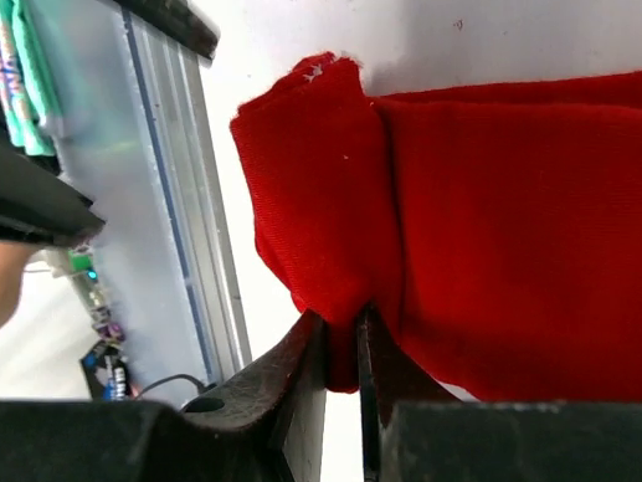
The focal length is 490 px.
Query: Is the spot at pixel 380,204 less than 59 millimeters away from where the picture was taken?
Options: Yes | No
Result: No
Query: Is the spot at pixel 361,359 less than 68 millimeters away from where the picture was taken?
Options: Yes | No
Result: No
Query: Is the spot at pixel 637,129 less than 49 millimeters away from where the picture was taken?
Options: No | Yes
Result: No
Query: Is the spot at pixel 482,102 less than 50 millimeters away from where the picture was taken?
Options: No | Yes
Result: No
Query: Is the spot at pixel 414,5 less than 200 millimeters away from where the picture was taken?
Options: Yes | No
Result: Yes
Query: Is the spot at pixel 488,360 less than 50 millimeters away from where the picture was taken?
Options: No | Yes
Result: No
